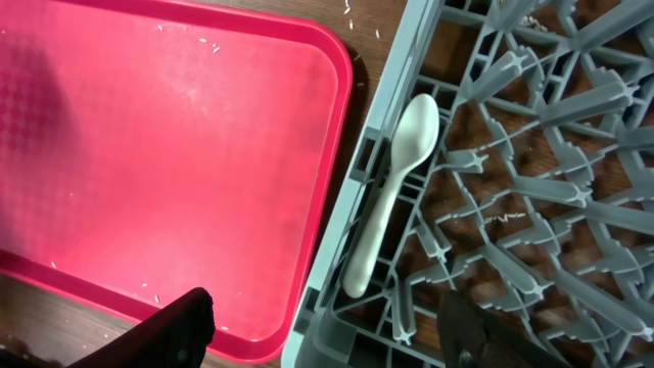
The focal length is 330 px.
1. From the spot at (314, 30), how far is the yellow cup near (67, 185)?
This photo doesn't show any yellow cup.
2. Estimate the distance between the camera and the white spoon.
9.3 inches, roughly.
3. At what distance from the camera does the spot at (306, 129) appear?
It's about 11.1 inches away.
